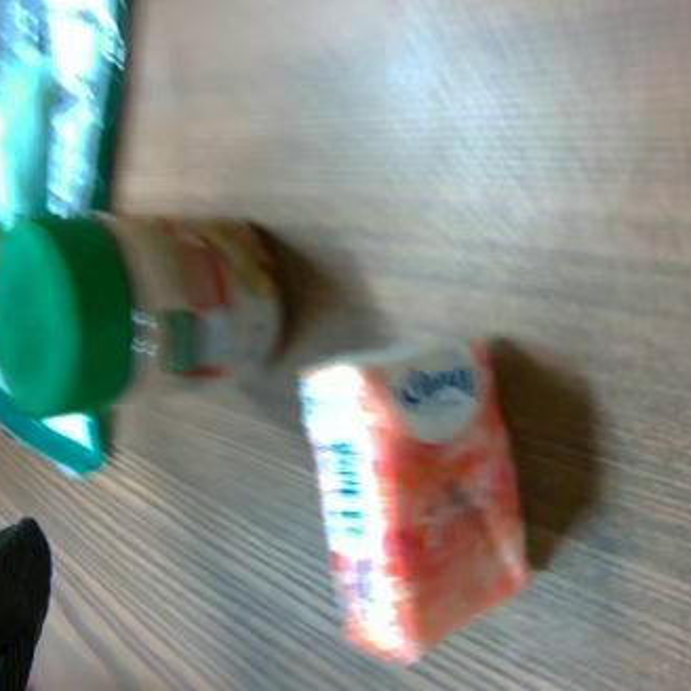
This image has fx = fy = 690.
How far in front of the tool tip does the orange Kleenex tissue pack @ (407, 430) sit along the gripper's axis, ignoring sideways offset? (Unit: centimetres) 6.6 centimetres forward.
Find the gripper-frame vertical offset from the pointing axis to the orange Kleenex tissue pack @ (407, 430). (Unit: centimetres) 2.3 centimetres down.
